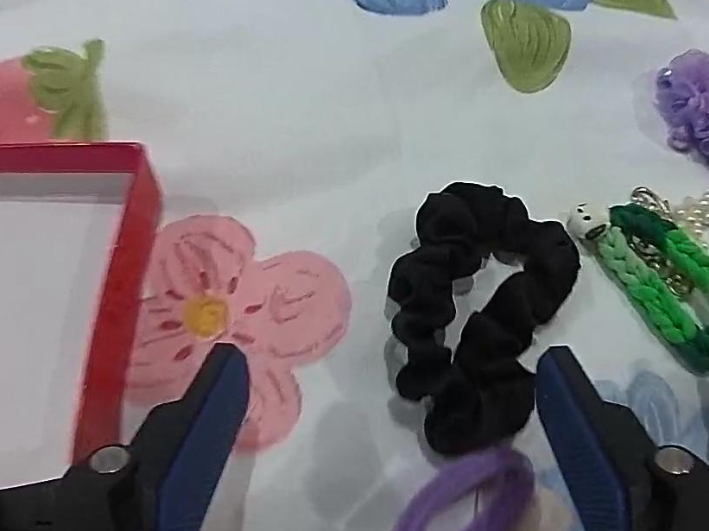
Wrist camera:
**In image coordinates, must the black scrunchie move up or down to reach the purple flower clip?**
up

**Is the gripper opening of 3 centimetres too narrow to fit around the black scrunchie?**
yep

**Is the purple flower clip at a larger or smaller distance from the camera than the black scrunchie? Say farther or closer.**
farther

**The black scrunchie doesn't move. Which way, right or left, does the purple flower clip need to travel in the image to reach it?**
left

